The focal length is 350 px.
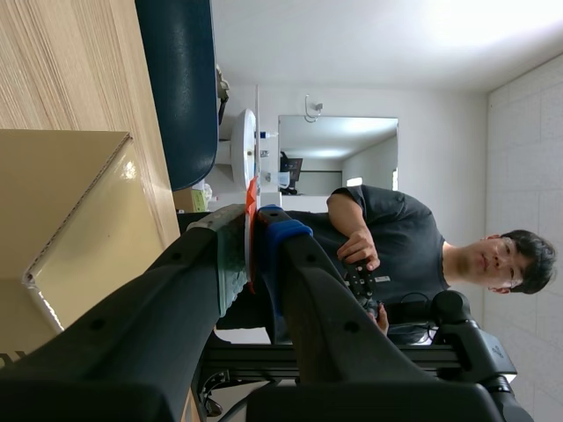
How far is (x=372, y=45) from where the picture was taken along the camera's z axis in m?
2.02

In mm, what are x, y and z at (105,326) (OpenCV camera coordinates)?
(-33, 22, 62)

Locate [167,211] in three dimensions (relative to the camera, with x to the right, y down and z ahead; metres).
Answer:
(-0.198, 0.004, 0.572)

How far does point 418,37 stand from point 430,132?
95.6cm

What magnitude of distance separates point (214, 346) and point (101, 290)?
30.42 inches

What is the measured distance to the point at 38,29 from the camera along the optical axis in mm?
253

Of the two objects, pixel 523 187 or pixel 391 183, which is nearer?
pixel 523 187

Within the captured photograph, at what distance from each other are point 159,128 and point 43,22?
282mm

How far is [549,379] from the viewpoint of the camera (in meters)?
2.14

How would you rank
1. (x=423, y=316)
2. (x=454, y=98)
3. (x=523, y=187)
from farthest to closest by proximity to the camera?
1. (x=454, y=98)
2. (x=523, y=187)
3. (x=423, y=316)

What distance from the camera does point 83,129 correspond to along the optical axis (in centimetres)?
31.5

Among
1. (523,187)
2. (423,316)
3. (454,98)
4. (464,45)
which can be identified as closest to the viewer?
(423,316)

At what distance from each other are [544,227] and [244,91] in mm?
2293

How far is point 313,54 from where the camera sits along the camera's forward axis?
2.19 meters

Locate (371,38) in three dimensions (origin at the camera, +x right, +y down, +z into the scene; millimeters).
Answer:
(480, -969, 1939)

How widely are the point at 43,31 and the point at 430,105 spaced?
284.3 cm

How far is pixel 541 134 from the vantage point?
2.17 m

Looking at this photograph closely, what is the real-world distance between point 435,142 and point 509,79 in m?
0.64

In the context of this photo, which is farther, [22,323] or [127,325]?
[22,323]

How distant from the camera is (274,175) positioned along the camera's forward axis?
9.087ft

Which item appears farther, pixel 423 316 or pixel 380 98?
pixel 380 98

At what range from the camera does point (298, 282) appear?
86mm

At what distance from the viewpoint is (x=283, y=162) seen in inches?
116.46
